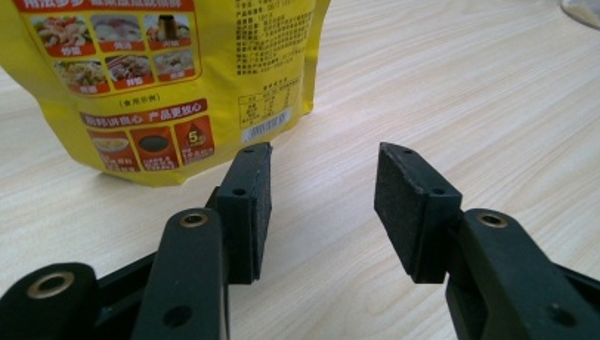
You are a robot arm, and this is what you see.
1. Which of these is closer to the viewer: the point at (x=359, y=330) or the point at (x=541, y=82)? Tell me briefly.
The point at (x=359, y=330), it seems.
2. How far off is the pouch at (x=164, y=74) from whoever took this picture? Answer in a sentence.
It's roughly 5.0 in from the lens.
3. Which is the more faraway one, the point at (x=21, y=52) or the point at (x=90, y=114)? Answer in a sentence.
The more distant is the point at (x=90, y=114).
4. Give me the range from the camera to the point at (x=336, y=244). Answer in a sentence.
It's 6.3 in away.
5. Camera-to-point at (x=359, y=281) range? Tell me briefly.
Somewhere near 5.9 in.
